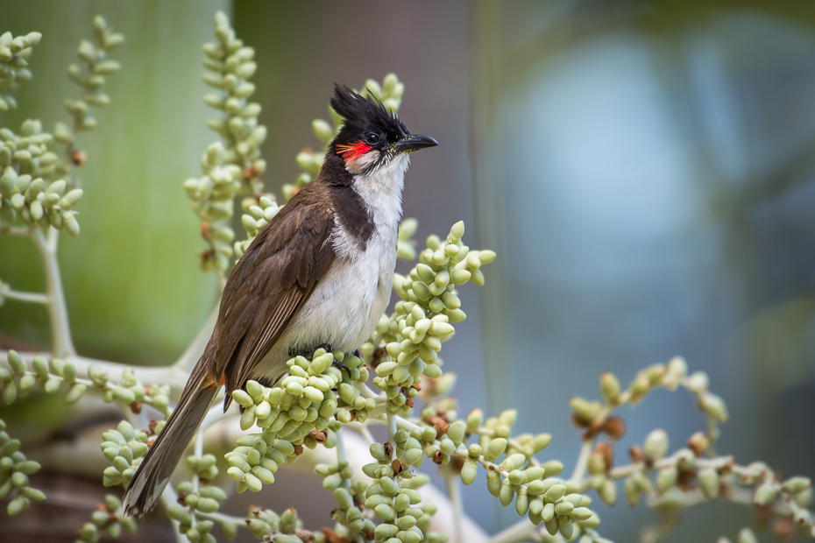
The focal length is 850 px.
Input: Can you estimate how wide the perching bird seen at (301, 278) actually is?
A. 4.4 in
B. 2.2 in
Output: B.
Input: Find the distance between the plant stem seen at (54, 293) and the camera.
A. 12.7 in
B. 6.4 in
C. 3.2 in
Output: A.
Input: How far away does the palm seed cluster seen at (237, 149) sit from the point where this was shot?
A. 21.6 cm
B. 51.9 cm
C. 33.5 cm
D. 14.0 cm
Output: C.
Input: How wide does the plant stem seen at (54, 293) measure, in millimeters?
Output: 6 mm
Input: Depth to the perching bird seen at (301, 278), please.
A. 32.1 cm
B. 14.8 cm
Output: A.
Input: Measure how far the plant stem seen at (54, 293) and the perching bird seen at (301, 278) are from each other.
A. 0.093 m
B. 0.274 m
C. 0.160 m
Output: A.
